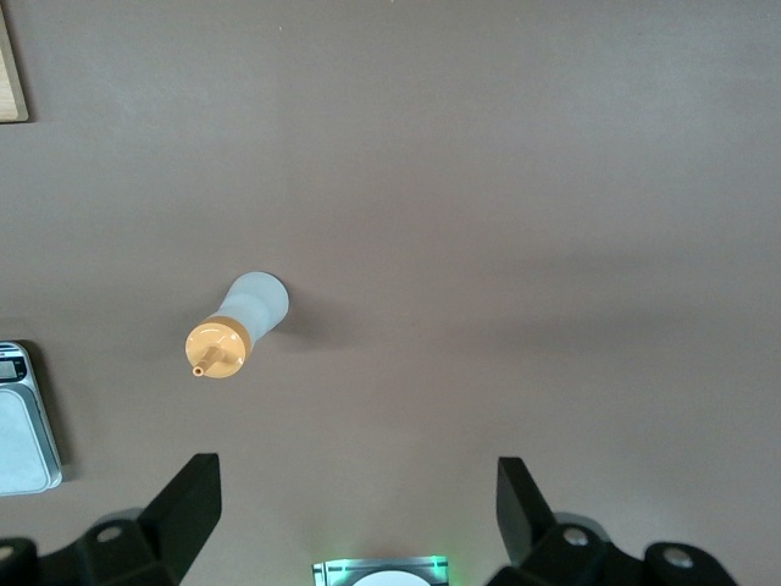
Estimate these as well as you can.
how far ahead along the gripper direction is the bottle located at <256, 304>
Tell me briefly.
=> Around 327 millimetres to go.
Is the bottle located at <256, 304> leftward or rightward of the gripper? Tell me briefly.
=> Left, judging by the image.
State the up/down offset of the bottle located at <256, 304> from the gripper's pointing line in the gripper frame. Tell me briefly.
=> Shift 12 millimetres up to line up.
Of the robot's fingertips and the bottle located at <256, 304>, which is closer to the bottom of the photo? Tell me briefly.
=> The robot's fingertips are nearer the bottom of the photo than the bottle located at <256, 304>.
